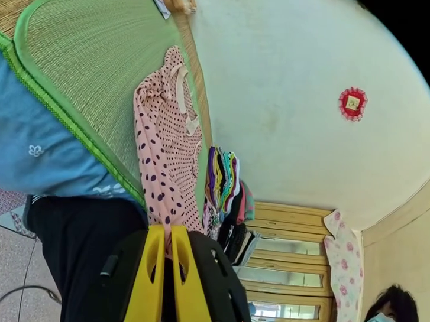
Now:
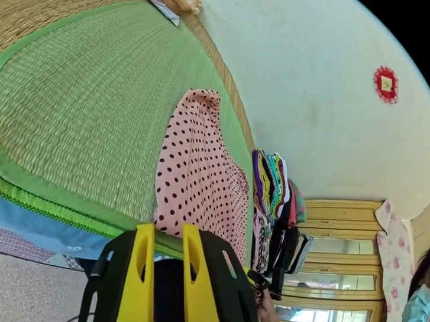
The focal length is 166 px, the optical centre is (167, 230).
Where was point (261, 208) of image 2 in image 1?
[211, 199]
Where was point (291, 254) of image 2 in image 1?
[238, 248]
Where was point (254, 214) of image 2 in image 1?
[204, 204]
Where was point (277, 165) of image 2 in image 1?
[230, 162]
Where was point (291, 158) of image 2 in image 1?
[244, 160]
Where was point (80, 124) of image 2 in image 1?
[70, 58]
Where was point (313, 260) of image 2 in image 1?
[259, 256]
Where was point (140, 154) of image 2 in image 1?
[105, 93]
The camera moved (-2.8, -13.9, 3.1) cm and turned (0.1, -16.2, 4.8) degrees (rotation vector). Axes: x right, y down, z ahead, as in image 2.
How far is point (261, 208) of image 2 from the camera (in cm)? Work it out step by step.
Same point in image 1: (211, 199)
Lens distortion: too large to triangulate
Estimated depth ≈ 127.9 cm
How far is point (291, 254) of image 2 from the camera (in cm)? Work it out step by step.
Same point in image 1: (238, 248)
Lens distortion: too large to triangulate
Estimated depth ≈ 147.5 cm
